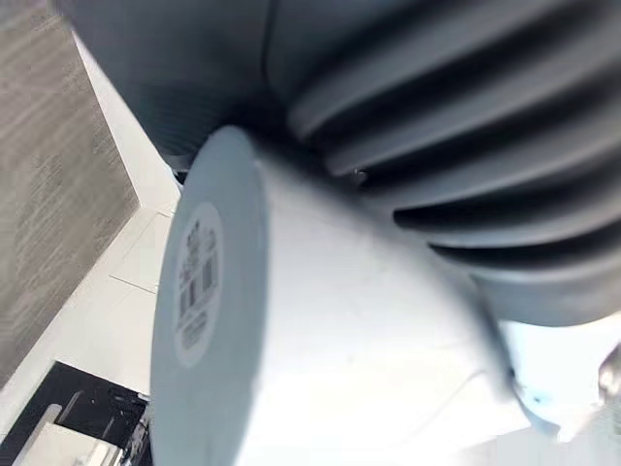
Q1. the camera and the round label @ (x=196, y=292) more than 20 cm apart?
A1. No

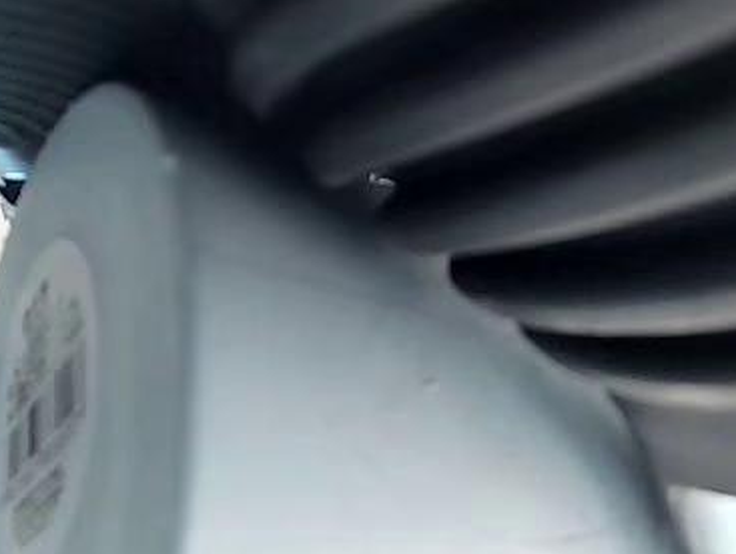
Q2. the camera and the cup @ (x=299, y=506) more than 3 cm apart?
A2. Yes

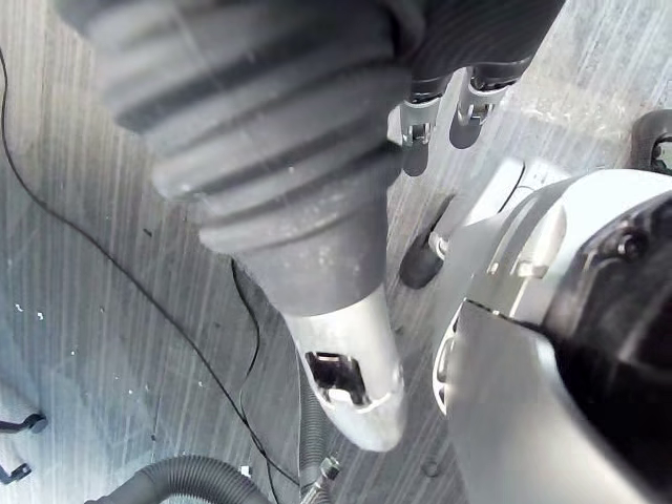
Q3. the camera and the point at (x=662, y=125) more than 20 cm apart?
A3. Yes

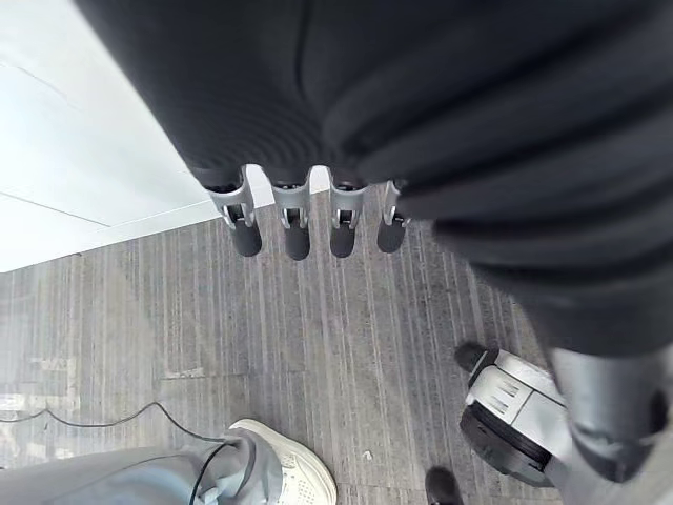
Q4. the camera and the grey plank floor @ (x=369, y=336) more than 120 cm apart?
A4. No

